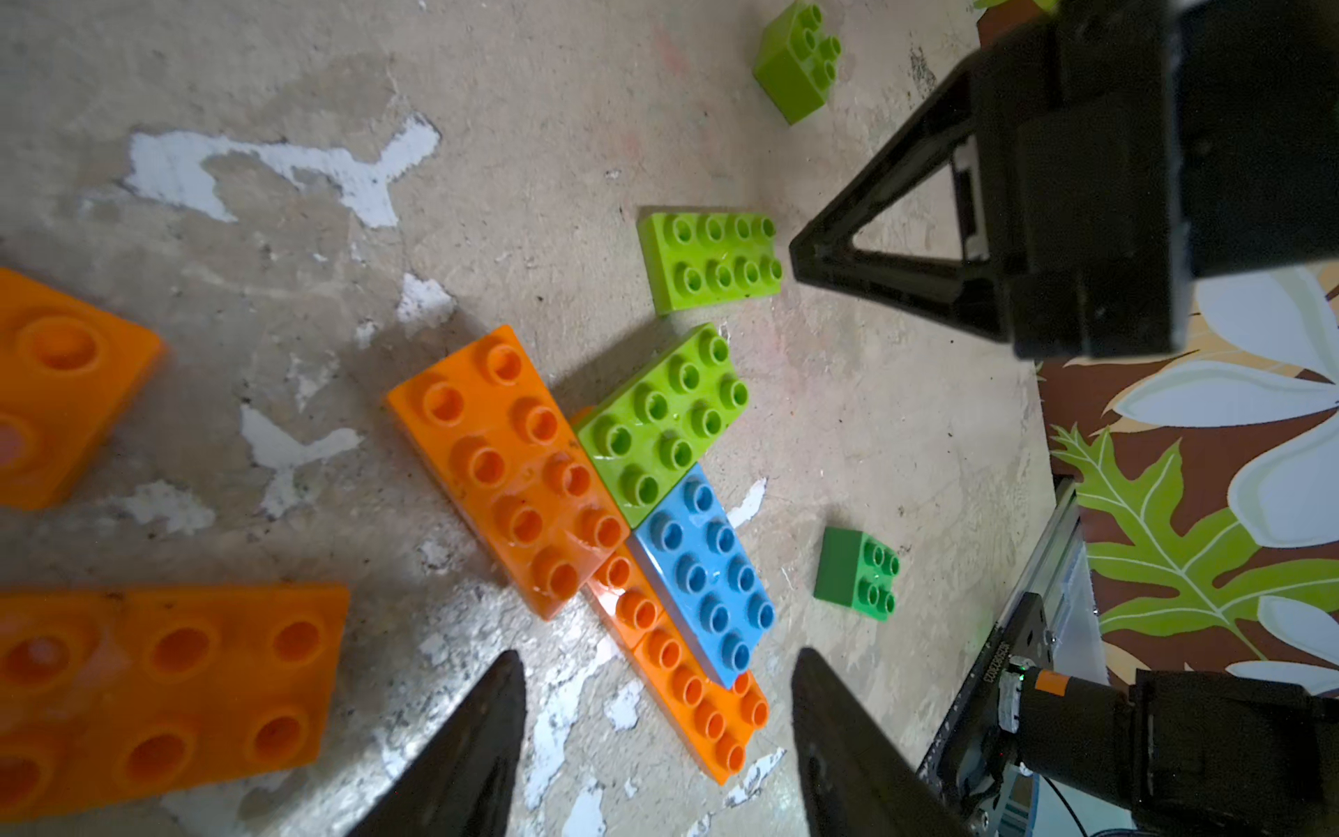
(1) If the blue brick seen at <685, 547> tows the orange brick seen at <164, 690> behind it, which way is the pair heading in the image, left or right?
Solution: right
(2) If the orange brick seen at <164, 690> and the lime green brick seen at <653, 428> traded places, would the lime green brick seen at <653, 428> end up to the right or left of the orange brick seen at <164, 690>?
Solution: left
